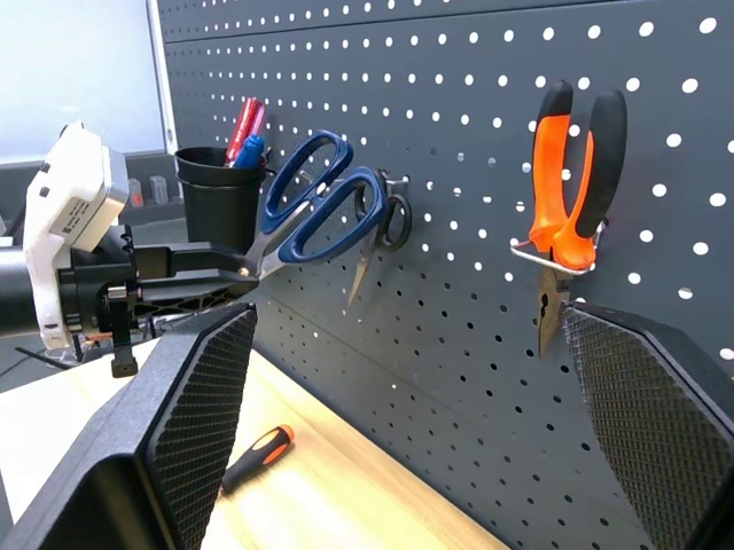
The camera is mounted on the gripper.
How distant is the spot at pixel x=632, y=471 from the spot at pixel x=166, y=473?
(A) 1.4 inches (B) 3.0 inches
(B) 3.0 inches
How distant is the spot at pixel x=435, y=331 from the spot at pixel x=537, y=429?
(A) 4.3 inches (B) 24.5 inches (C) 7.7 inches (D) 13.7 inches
(A) 4.3 inches
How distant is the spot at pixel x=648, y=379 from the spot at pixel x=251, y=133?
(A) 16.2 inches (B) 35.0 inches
(A) 16.2 inches
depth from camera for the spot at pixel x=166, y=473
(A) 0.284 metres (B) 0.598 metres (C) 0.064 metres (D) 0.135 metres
(C) 0.064 metres
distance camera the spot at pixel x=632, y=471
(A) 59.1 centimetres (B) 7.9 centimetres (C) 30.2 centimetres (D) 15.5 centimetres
(B) 7.9 centimetres
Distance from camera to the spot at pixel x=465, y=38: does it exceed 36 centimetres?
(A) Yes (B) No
(B) No
